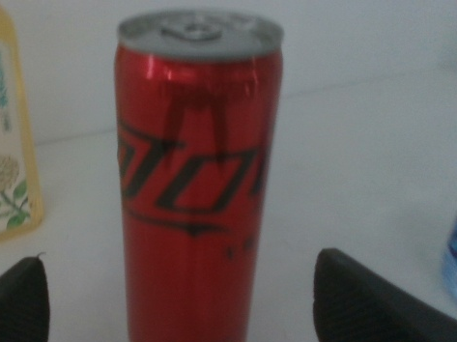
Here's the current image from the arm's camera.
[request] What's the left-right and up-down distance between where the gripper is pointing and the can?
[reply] 0.7 cm right and 1.6 cm up, then it's aligned.
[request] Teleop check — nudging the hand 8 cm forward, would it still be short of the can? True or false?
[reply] False
